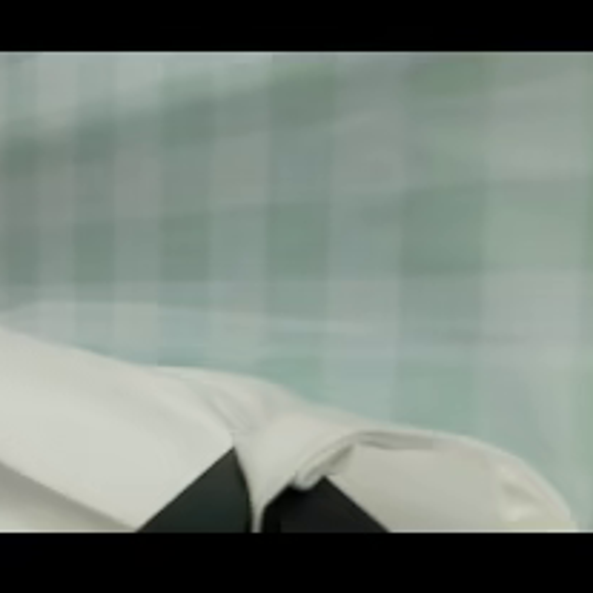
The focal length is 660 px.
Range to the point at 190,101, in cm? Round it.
around 39 cm
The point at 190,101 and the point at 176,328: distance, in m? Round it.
around 0.13 m
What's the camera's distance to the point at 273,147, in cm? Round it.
around 36 cm
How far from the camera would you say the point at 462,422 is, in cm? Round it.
around 30 cm
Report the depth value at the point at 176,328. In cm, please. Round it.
around 39 cm
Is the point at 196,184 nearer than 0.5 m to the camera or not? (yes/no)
yes
